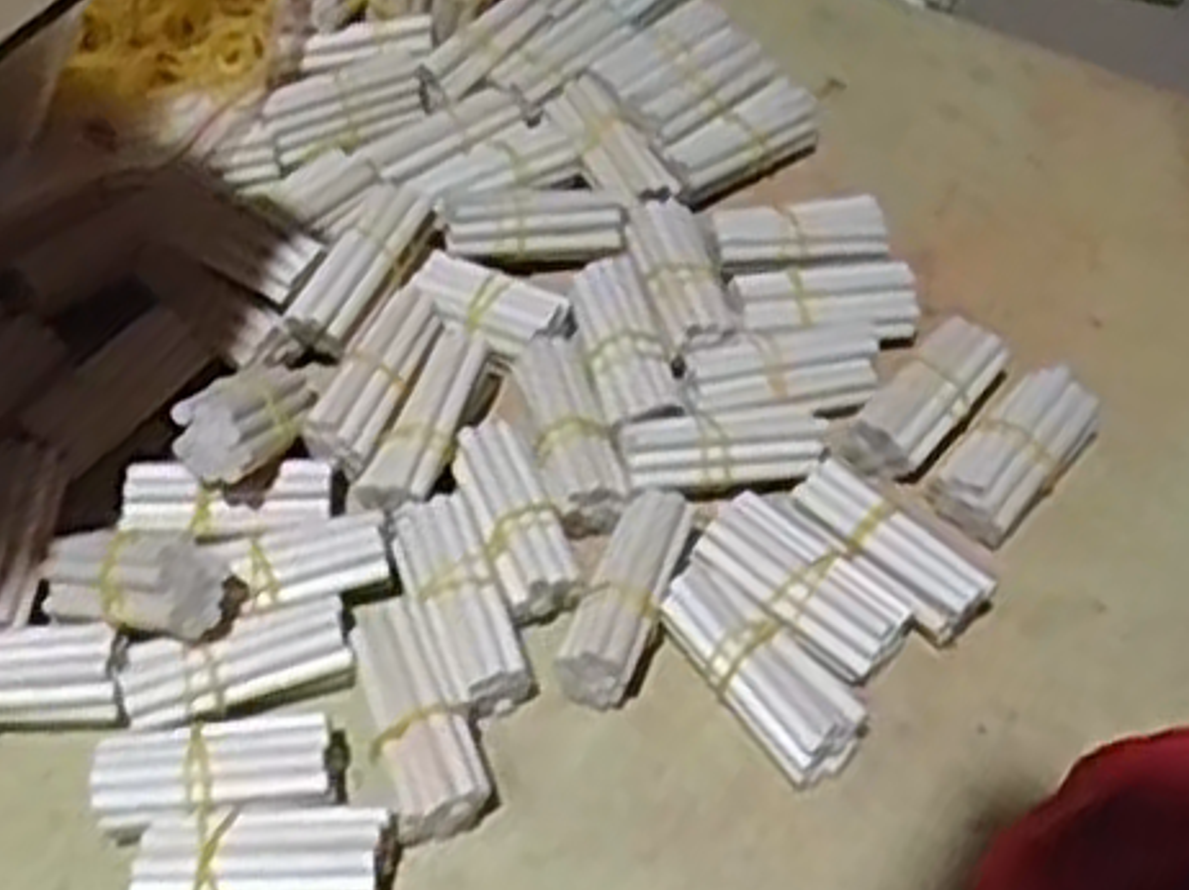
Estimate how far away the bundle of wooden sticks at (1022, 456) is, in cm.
42.9
